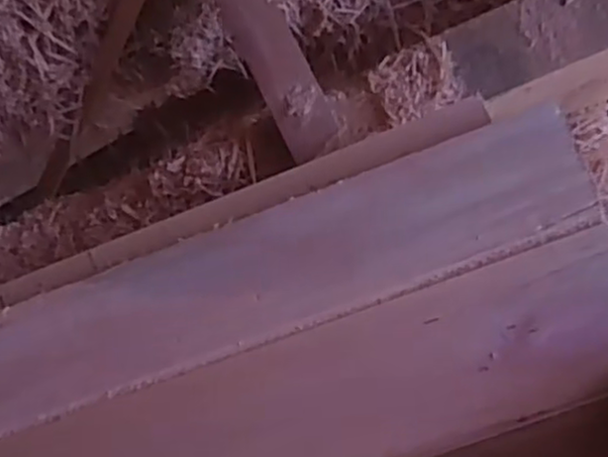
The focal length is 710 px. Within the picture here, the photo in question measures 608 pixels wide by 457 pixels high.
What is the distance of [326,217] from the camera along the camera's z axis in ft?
1.426

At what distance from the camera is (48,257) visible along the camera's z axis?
525 mm

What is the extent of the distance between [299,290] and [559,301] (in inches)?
6.05

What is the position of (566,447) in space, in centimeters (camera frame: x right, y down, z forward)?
(14.8, 12.4, 39.9)

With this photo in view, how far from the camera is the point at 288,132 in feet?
1.620

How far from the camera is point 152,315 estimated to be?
439 millimetres

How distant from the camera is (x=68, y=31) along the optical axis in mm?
581

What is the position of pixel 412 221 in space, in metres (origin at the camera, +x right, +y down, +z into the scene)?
(0.065, -0.003, 0.429)

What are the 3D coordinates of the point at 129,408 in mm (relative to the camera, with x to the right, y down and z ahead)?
(-109, 114, 437)

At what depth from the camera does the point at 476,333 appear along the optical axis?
422 millimetres

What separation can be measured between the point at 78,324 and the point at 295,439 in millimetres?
153

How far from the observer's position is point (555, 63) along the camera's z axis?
51.3 centimetres

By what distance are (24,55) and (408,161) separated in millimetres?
336

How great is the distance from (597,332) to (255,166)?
24.9 cm

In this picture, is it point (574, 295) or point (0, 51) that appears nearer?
point (574, 295)

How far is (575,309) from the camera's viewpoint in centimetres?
41.9

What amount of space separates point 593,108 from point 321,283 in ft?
1.069

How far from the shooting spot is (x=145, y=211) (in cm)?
51.7

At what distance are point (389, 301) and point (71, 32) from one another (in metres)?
0.349
